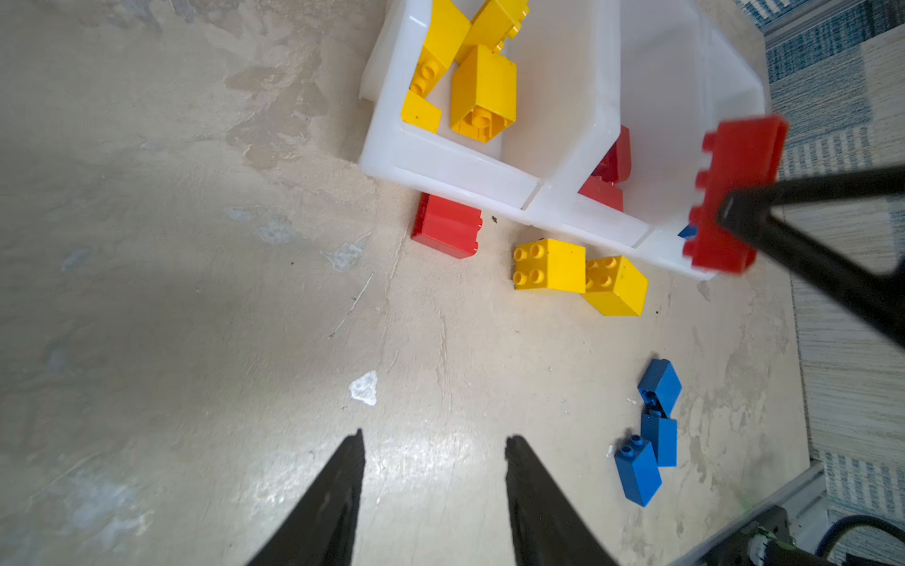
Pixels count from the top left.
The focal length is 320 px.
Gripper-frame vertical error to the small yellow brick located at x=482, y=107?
up by 87 millimeters

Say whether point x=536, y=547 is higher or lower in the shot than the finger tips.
lower

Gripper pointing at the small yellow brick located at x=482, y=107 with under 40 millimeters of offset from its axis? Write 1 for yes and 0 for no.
0

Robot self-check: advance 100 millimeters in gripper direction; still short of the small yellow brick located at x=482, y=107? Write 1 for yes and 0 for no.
1

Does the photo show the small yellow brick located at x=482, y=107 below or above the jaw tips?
above

